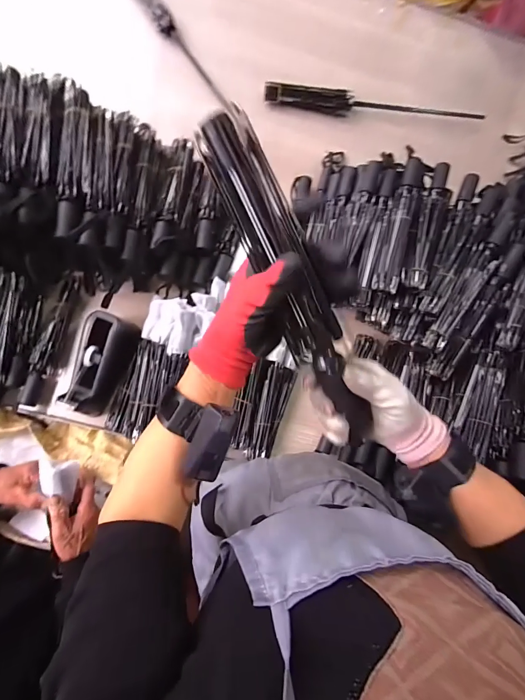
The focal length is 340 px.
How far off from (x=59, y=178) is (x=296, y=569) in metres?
0.65

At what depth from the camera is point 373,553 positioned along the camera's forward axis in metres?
0.24

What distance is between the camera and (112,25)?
83.7cm

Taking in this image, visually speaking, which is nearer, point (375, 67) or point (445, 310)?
point (445, 310)

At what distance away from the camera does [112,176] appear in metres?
0.62

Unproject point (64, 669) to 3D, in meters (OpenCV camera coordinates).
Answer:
(-0.125, 0.204, 0.209)

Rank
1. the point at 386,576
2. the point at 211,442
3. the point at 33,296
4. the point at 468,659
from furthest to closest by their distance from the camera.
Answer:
the point at 33,296
the point at 211,442
the point at 386,576
the point at 468,659

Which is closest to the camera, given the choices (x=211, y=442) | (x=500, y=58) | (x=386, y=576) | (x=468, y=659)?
(x=468, y=659)

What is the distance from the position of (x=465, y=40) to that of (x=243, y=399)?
3.616 feet

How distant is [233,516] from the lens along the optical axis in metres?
0.43

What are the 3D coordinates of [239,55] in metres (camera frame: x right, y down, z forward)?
(-0.063, -0.825, 0.987)

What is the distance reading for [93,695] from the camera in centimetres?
19.1

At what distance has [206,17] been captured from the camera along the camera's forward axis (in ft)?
3.01

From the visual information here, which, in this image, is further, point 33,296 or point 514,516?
point 33,296

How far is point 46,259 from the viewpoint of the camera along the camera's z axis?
615 millimetres

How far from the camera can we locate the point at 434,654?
188mm

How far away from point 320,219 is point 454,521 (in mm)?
617

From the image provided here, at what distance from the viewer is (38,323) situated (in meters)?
0.70

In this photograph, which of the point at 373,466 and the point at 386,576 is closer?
the point at 386,576

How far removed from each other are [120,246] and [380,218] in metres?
0.50

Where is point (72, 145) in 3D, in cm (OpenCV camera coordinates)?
(-31.7, -33.9, 58.6)

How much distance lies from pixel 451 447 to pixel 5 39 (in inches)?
46.99

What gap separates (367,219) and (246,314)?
49.8 cm
